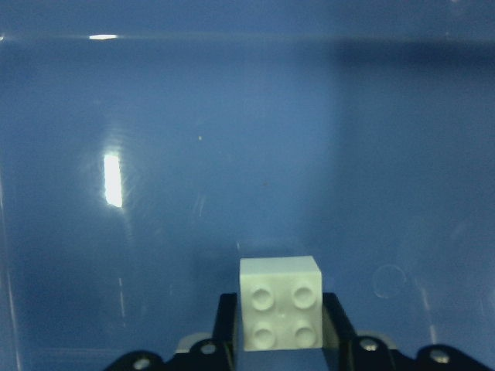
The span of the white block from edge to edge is 32 millimetres.
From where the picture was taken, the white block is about 143 millimetres away.
